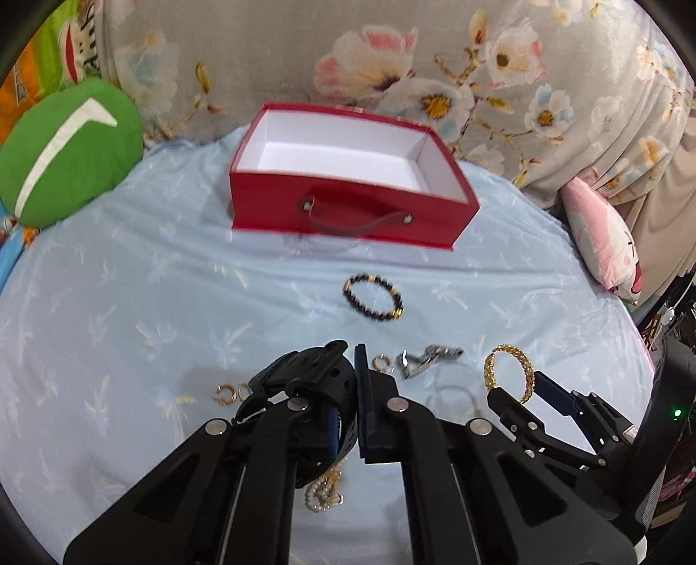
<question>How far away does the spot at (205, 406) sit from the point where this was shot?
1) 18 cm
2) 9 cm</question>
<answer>1)</answer>
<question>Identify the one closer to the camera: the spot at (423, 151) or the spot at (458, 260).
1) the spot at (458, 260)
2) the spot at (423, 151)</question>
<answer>1)</answer>
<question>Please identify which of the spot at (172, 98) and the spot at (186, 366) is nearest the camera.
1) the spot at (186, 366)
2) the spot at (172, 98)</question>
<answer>1)</answer>
